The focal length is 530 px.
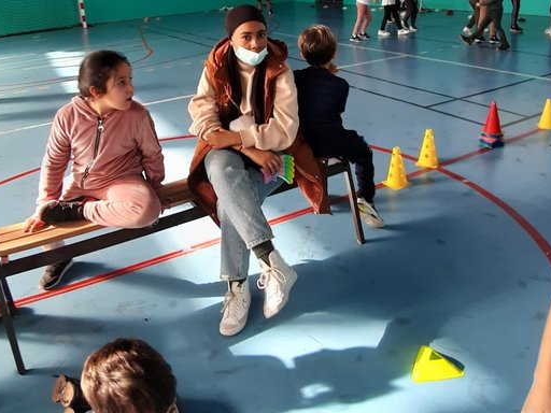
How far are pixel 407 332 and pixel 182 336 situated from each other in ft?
3.12

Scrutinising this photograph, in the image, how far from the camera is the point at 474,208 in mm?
3197

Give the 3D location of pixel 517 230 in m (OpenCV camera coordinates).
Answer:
(1.30, 0.13, 2.92)

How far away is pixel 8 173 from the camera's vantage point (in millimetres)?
4125

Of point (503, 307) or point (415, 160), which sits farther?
point (415, 160)

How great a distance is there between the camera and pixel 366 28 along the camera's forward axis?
10.0 meters

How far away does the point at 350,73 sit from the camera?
6.75 m

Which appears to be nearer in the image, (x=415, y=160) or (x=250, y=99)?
(x=250, y=99)

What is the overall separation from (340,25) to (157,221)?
31.8 feet

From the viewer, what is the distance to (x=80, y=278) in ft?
9.04

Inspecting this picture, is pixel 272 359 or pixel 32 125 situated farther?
pixel 32 125

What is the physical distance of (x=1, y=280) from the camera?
2071mm

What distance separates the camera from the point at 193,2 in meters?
15.0

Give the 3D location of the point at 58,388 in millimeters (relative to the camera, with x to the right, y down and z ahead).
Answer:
(-767, 645, 1856)

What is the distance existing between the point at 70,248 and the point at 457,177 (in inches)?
100

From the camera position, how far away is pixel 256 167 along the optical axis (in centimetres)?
249

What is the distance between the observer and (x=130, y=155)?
245cm

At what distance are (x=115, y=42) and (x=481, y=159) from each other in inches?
346

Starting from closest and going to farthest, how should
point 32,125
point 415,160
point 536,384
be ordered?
point 536,384, point 415,160, point 32,125

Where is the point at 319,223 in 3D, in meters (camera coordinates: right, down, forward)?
(0.26, 0.10, 3.16)

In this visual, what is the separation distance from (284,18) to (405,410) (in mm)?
12017

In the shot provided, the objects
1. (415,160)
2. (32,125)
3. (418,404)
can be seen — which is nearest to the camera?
(418,404)

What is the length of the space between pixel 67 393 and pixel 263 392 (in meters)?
0.69
